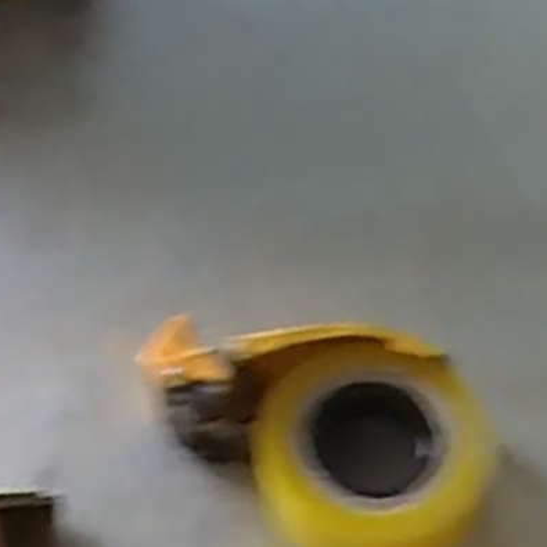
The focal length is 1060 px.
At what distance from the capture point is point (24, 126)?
794 millimetres

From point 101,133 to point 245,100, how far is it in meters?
0.146

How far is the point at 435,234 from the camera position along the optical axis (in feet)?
2.213

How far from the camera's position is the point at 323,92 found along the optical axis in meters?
0.896

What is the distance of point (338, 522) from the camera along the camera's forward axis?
0.543m

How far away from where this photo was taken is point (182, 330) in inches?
23.02

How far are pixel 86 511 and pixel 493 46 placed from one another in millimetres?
519

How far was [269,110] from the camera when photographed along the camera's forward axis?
888 mm

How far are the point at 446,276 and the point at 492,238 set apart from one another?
3.9 centimetres

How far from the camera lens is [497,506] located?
1.902 feet

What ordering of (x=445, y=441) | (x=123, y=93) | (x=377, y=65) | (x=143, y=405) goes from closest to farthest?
(x=445, y=441) < (x=143, y=405) < (x=123, y=93) < (x=377, y=65)

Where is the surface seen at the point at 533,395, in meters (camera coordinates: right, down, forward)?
(0.153, 0.071, 0.623)

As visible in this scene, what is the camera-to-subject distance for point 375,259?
0.672m

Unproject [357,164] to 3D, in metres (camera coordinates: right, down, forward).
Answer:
(0.070, -0.091, 0.881)

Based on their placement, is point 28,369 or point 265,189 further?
point 265,189

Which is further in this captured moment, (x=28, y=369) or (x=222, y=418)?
(x=28, y=369)

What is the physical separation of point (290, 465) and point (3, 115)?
0.389 metres

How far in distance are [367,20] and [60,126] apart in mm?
289

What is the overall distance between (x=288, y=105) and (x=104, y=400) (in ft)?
1.159

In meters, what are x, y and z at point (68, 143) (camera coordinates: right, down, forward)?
(-0.153, -0.097, 0.793)

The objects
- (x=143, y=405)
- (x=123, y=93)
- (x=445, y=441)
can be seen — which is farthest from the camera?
(x=123, y=93)

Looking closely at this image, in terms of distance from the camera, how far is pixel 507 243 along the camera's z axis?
67.7cm

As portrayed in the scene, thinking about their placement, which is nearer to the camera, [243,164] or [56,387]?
[56,387]
